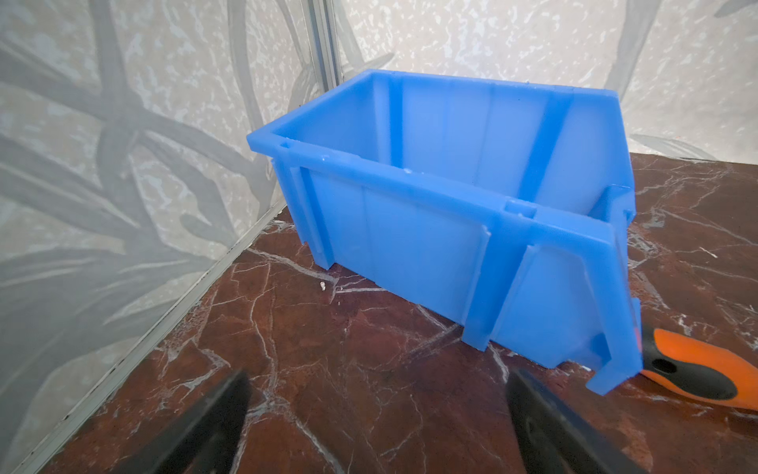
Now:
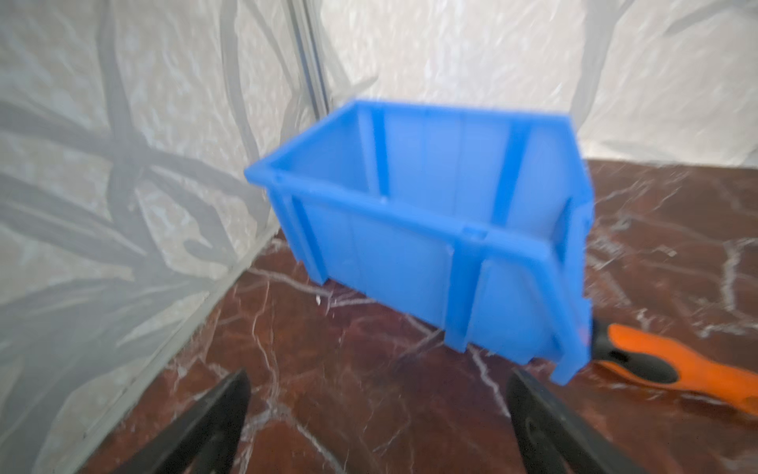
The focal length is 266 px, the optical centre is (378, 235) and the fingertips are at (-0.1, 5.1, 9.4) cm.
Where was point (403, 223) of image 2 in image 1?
[431, 196]
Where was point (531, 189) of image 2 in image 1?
[566, 174]
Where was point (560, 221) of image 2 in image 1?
[596, 212]
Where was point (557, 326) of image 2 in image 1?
[607, 327]
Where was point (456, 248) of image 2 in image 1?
[493, 231]
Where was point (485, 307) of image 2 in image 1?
[517, 302]
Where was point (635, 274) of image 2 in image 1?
[674, 276]
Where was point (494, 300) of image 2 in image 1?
[530, 294]
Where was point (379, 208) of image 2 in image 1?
[402, 180]
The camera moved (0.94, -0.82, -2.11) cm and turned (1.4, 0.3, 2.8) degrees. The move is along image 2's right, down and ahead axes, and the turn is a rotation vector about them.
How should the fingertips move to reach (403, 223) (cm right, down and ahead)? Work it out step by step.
In image 1: (431, 196)
Lens distortion: small
Corrected for the turn = (431, 196) rotated by (-1.4, -0.3, -2.8) degrees = (428, 200)
Disparity in x = 428 − 403 = 25 px
Pixels from centre = 428 − 378 = 50 px
Depth = (focal length × move right − pixels from centre × move ahead) ÷ disparity = (266 × 0.94 − 50 × (-2.11)) ÷ 25 = (250.04 − (-105.5)) ÷ 25 = 355.54 ÷ 25 = 14.2 cm
Right of the camera = (x − centre x) × depth ÷ focal length = (403 − 378) × 14.2 ÷ 266 = 1.3 cm
Down from the camera = (y − centre y) × depth ÷ focal length = (223 − 235) × 14.2 ÷ 266 = -0.6 cm
From the fingertips = (right, down, depth) − fingertips = (1.3, -0.6, 14.2) − (-0.1, 5.1, 9.4) = (1.4, -5.7, 4.8) cm
Is that point where the fingertips would close? no
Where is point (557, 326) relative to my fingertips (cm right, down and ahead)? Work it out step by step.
In image 1: (607, 327)
Lens distortion: small
Corrected for the turn = (607, 327) rotated by (-1.4, -0.3, -2.8) degrees = (611, 323)
Disparity in x = 611 − 557 = 54 px
Pixels from centre = 611 − 378 = 233 px
Depth = (focal length × move right − pixels from centre × move ahead) ÷ disparity = (266 × 0.94 − 233 × (-2.11)) ÷ 54 = (250.04 − (-491.63)) ÷ 54 = 741.67 ÷ 54 = 13.7 cm
Right of the camera ≈ 9.3 cm
Down from the camera ≈ 4.3 cm
From the fingertips = (right, down, depth) − fingertips = (9.3, 4.3, 13.7) − (-0.1, 5.1, 9.4) = (9.4, -0.8, 4.3) cm
Is that point where the fingertips would close? no
